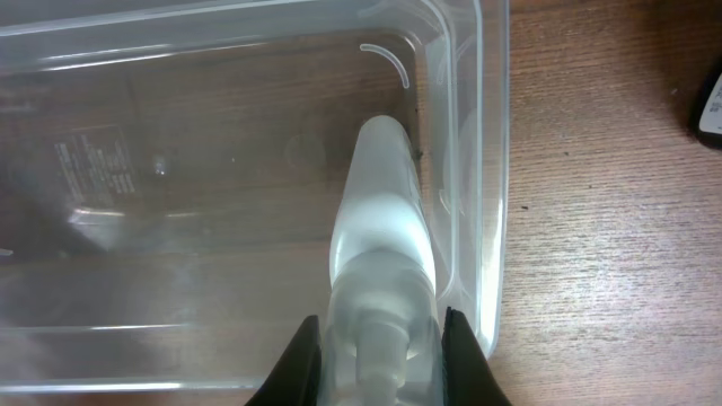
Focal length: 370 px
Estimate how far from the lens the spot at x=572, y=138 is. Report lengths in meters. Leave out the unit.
0.193
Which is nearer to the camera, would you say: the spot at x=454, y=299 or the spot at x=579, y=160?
spot at x=579, y=160
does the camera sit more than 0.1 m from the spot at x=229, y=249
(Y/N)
Y
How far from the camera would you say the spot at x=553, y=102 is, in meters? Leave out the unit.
0.188
